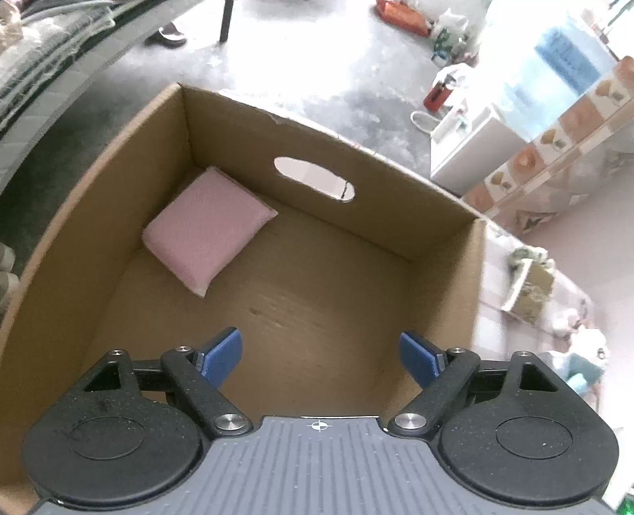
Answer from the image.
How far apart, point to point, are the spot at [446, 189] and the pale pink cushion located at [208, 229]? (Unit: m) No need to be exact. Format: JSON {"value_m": 0.92}
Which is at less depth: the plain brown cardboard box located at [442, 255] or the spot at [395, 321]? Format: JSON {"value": "plain brown cardboard box located at [442, 255]"}
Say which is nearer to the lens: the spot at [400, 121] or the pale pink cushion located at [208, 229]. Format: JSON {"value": "pale pink cushion located at [208, 229]"}
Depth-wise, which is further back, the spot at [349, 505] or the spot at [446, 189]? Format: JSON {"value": "spot at [446, 189]"}
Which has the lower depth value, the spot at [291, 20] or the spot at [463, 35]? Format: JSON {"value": "spot at [291, 20]"}
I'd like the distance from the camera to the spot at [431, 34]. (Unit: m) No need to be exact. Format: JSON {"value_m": 1.53}
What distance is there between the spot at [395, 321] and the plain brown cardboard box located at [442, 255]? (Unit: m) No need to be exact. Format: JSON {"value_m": 0.08}
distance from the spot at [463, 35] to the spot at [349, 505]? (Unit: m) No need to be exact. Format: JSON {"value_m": 2.20}
